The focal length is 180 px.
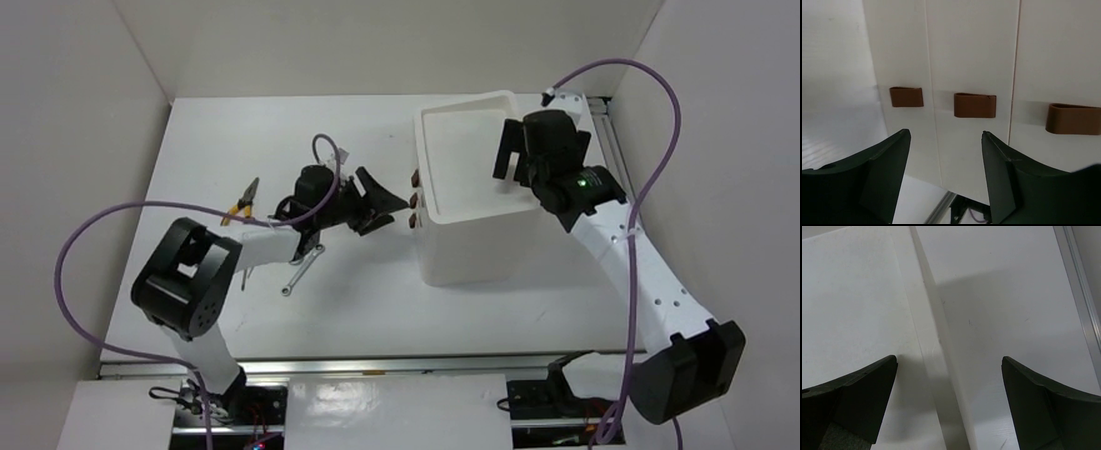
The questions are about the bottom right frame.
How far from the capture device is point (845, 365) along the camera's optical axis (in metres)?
0.155

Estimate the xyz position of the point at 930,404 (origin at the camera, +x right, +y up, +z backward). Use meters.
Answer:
(-0.021, -0.055, -0.148)

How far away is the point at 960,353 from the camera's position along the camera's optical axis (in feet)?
1.285

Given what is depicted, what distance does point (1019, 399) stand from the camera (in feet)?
0.343

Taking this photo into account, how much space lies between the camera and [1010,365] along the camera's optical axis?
12.3 centimetres

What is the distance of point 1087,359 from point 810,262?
479 millimetres

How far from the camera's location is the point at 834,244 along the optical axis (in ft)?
0.554

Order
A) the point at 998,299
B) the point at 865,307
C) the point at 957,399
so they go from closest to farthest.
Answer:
the point at 957,399 → the point at 865,307 → the point at 998,299

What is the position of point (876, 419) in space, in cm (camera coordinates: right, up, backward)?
(-5.0, -5.3, -11.5)

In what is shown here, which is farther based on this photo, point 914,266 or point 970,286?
point 970,286

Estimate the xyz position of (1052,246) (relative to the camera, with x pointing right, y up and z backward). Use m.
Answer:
(0.222, 0.206, -0.412)

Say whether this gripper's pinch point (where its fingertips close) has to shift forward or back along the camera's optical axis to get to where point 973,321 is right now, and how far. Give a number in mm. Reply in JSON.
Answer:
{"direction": "forward", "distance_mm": 249}

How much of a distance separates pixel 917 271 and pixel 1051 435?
0.118m

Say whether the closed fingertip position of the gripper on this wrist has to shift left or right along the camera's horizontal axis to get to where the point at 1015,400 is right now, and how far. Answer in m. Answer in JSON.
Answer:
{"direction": "right", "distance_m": 0.043}

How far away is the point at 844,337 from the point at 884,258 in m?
0.078

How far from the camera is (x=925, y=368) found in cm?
11.8

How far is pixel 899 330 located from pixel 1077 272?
438 mm

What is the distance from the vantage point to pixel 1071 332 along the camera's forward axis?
390mm

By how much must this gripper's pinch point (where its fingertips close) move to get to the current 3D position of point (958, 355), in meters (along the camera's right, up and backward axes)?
(0.012, -0.022, -0.242)

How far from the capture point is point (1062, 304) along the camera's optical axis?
1.301ft

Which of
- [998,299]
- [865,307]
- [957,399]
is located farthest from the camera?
[998,299]

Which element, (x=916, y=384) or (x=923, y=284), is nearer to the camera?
(x=923, y=284)

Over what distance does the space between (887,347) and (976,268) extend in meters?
0.320

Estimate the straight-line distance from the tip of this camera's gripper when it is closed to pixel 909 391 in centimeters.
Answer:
4.1

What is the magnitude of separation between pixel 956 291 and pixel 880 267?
0.841ft

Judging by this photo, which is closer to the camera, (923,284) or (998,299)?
(923,284)

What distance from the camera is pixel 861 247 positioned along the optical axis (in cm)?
16.7
